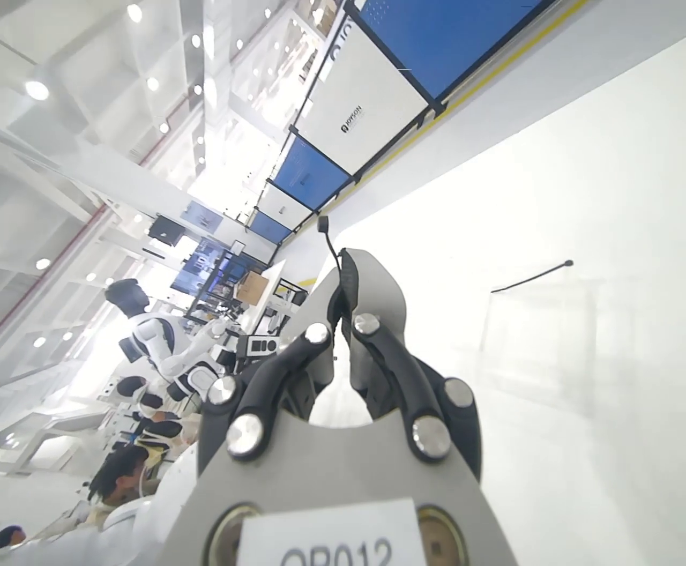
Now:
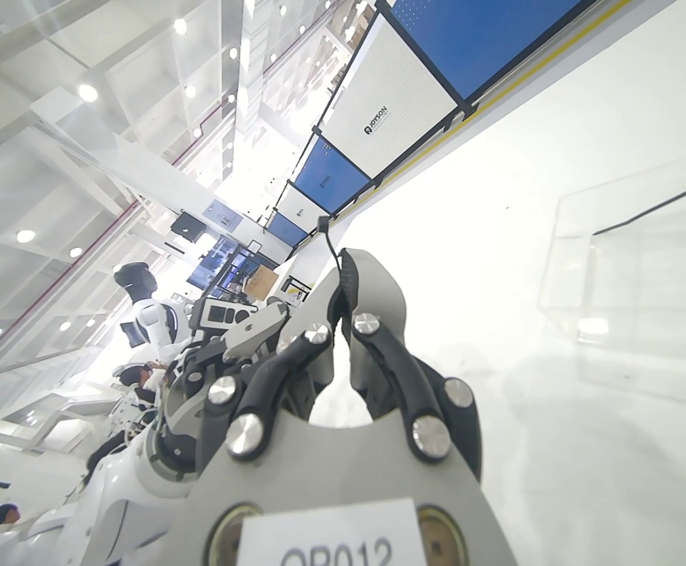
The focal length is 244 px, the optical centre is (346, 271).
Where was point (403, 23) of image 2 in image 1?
[372, 26]
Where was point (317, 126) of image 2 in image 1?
[293, 125]
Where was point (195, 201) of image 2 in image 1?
[170, 203]
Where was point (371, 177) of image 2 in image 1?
[350, 173]
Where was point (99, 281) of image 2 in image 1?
[72, 292]
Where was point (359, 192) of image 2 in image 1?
[340, 188]
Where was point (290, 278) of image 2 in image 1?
[280, 280]
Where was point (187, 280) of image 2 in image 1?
[171, 285]
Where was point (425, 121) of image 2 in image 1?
[398, 118]
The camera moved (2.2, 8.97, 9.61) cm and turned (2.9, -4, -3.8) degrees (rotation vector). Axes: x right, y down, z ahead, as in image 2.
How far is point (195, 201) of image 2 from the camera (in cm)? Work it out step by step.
In image 1: (170, 203)
Lens distortion: small
With the camera's turn undone = (170, 203) rotated by (-2.9, 4, 3.8) degrees = (201, 209)
Disparity in y = 209 - 201 = 8 px, too small to triangulate
Estimated depth ≈ 414.5 cm
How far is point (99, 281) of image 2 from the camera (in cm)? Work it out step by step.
In image 1: (72, 292)
Lens distortion: too large to triangulate
Estimated depth ≈ 468.1 cm
